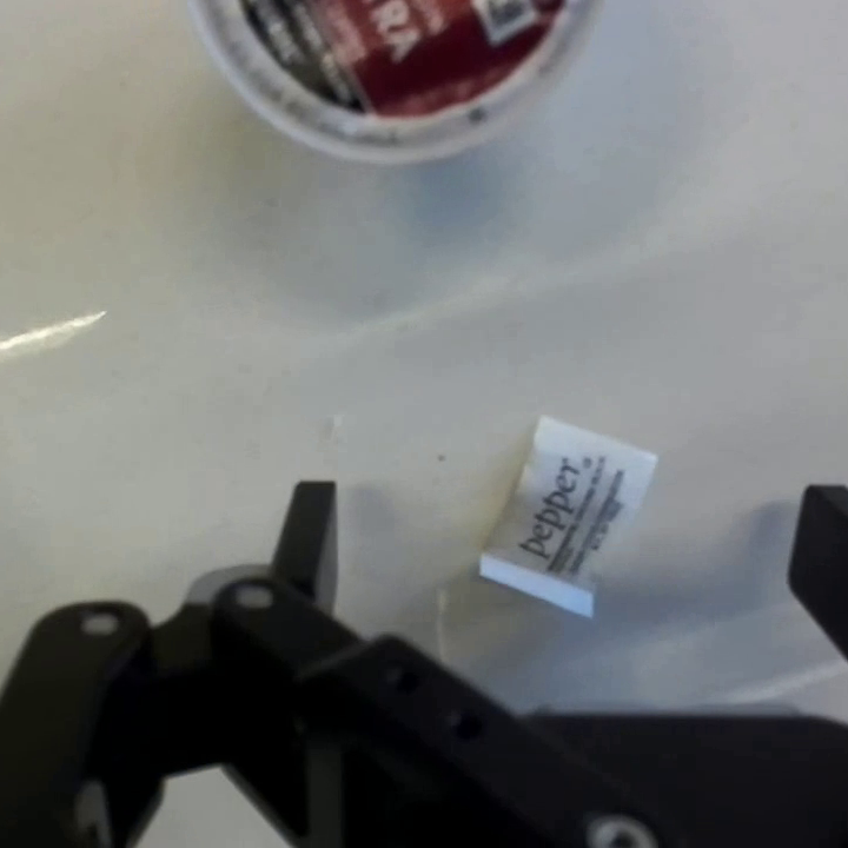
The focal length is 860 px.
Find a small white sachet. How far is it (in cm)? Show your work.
Location: (585, 478)
Endpoints: (532, 595), (601, 436)
Apparent size = √((601 - 532)² + (595 - 436)²) = 173 px
Real size ≈ 3.6 cm
Depth = focal length × real size / apparent size = 860 × 3.6 / 173 = 17.9 cm
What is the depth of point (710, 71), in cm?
14.6
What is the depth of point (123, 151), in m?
0.15
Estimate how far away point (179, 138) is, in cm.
14.7
